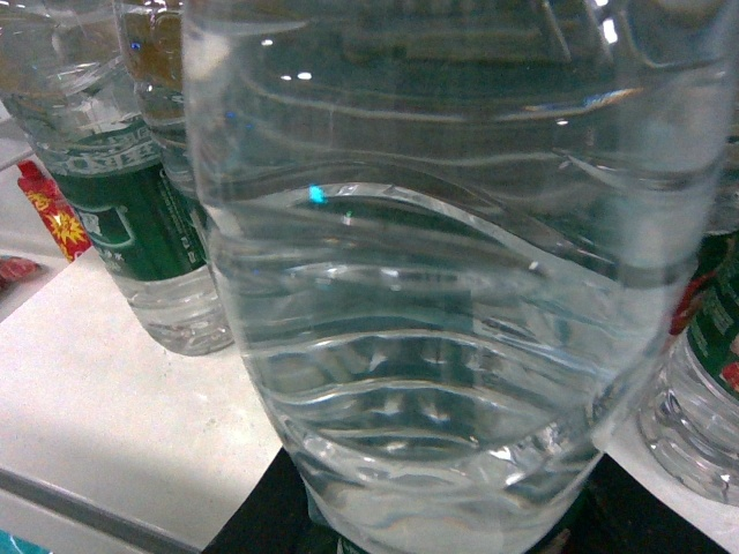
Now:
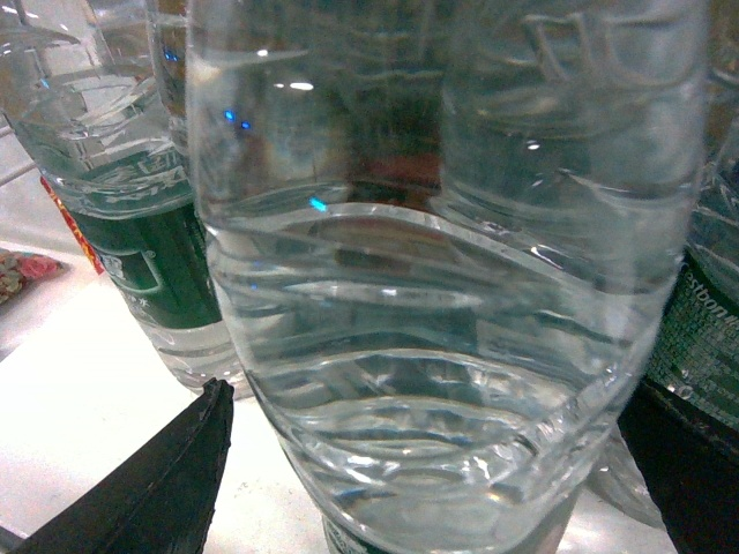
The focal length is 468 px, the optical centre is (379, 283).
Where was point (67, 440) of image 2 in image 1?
[52, 394]
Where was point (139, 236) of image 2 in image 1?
[113, 192]
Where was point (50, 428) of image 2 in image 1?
[35, 385]
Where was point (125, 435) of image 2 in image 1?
[105, 387]
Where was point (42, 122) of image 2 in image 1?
[30, 93]
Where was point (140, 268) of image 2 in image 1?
[114, 223]
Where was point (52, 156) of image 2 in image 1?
[39, 126]
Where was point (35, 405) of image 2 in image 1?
[21, 367]
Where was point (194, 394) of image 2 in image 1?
[167, 349]
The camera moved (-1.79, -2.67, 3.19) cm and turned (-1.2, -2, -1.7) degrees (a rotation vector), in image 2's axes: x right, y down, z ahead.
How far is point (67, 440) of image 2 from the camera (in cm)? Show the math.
In image 1: (52, 394)
Lens distortion: small
Without the rotation = (52, 394) rotated by (1.2, 2, 1.7) degrees = (74, 372)
Parallax in y = 372 − 440 = -68 px
Pixels from centre = 372 − 283 = 89 px
Depth = (focal length × move down − pixels from centre × move ahead) ÷ parallax = (468 × (-2.67) − 89 × 3.19) ÷ (-68) = (-1249.56 − 283.91) ÷ (-68) = -1533.47 ÷ (-68) = 22.6 cm
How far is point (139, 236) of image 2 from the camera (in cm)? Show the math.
In image 1: (113, 192)
Lens distortion: small
Without the rotation = (113, 192) rotated by (1.2, 2, 1.7) degrees = (136, 176)
Parallax in y = 176 − 236 = -60 px
Pixels from centre = 176 − 283 = -107 px
Depth = (focal length × move down − pixels from centre × move ahead) ÷ parallax = (468 × (-2.67) − (-107) × 3.19) ÷ (-60) = (-1249.56 − (-341.33)) ÷ (-60) = -908.23 ÷ (-60) = 15.1 cm
